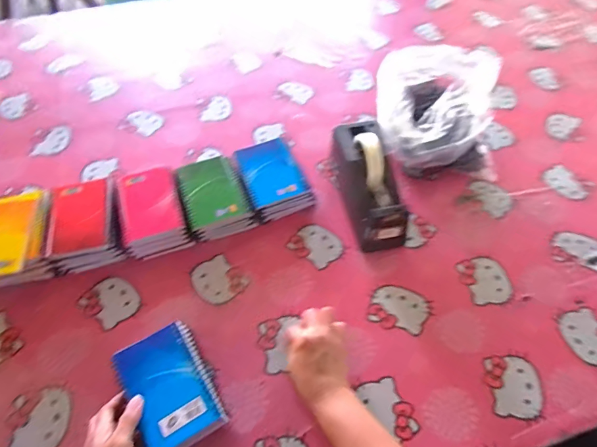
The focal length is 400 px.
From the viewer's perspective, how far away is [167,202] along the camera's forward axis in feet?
2.094

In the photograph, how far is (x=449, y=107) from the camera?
2.011 ft

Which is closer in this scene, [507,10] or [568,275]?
[568,275]

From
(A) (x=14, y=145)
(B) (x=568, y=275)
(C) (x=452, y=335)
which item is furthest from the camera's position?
(A) (x=14, y=145)

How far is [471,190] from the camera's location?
71.8 centimetres

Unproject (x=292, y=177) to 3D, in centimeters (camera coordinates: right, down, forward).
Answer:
(-0.9, -7.7, 68.2)

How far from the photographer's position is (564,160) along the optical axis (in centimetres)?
76.0

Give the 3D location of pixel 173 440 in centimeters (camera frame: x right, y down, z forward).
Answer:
(-13.8, 23.8, 44.3)

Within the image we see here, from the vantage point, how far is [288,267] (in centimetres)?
62.4

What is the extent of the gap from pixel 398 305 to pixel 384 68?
0.392 m

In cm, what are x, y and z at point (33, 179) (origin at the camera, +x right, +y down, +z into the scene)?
(-46.5, -7.7, 70.8)

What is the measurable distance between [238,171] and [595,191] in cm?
62.6

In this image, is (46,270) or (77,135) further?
(77,135)

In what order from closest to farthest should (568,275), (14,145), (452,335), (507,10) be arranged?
1. (452,335)
2. (568,275)
3. (14,145)
4. (507,10)

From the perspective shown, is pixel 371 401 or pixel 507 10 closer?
pixel 371 401

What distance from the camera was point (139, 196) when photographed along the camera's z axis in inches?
25.25

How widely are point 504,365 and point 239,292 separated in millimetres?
384

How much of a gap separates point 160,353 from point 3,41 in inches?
37.47

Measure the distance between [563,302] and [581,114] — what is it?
0.455 m

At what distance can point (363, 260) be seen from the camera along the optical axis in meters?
0.639

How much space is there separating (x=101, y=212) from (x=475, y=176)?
2.110 ft

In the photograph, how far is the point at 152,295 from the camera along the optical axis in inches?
23.77

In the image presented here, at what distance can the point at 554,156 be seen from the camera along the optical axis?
30.26 inches
